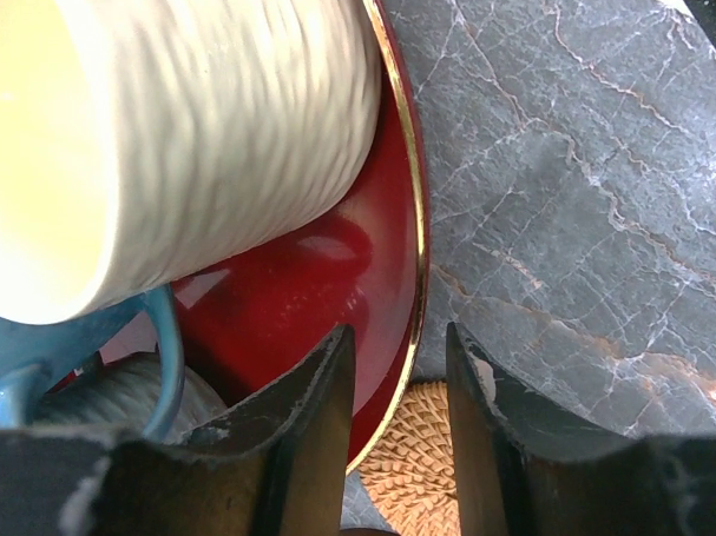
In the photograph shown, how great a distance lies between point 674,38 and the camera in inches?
4.37

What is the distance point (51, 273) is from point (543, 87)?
12.5 cm

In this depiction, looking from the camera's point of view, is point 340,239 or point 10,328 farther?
point 340,239

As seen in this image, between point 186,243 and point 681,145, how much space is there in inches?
4.62

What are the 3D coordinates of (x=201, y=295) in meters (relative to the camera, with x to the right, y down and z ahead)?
(-0.064, 0.011, 0.215)

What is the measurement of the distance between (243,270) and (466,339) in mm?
105

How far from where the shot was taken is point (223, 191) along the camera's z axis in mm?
106

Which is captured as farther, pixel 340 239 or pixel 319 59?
pixel 340 239

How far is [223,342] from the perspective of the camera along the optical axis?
0.218 metres

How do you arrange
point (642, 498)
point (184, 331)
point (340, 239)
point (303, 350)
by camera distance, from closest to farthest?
1. point (642, 498)
2. point (340, 239)
3. point (303, 350)
4. point (184, 331)

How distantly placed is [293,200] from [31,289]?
6.0cm

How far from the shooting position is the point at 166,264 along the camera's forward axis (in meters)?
0.109

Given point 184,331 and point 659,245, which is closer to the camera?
point 659,245

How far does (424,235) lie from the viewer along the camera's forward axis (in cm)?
14.4

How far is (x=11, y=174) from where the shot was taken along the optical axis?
132mm

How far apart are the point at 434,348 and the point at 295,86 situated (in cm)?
10.2

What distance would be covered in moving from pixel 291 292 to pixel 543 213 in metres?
0.096

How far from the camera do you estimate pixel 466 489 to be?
95 millimetres

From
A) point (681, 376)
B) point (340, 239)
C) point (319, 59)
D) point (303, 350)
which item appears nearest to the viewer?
point (319, 59)

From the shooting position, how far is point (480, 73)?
0.135 m

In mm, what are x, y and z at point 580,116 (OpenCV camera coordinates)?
(58, -39, 127)

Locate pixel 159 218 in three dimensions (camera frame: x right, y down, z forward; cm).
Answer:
(-3.6, -0.9, 9.7)

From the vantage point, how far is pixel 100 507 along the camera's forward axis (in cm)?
3.3
